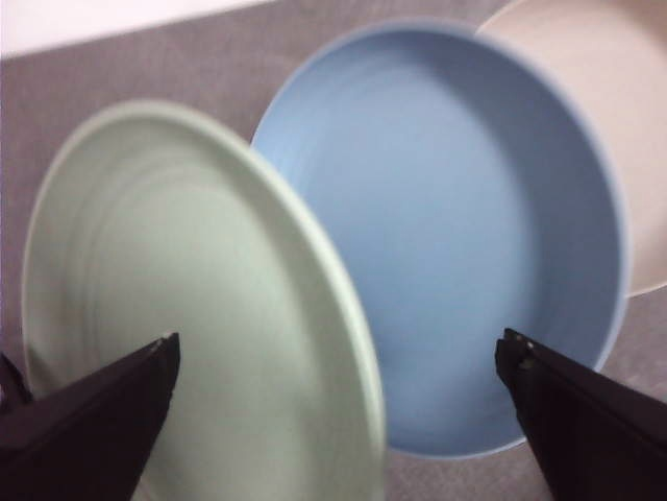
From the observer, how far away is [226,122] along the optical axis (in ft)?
1.338

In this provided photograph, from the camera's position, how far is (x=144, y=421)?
0.291ft

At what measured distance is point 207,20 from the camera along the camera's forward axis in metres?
0.483

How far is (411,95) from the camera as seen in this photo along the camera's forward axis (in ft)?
0.745

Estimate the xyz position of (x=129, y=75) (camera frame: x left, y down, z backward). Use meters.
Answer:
(0.187, -0.155, -0.420)

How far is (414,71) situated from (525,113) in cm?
5.8

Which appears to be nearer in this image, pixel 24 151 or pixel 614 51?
pixel 614 51

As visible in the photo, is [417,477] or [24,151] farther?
[24,151]

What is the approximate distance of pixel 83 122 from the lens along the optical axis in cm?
38.0

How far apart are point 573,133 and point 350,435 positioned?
0.441 feet

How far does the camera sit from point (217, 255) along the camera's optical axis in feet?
0.595

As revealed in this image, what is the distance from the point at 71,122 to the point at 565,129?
36.3 centimetres

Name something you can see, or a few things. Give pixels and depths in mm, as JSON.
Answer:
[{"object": "green plate", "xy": [198, 303], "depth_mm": 189}]

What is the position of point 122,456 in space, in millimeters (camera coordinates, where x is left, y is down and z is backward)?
(27, 25, -59)

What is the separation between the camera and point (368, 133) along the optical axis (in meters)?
0.246

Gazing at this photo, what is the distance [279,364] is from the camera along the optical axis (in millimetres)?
166

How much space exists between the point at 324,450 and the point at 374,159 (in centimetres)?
14.8

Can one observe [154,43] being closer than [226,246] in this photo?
No
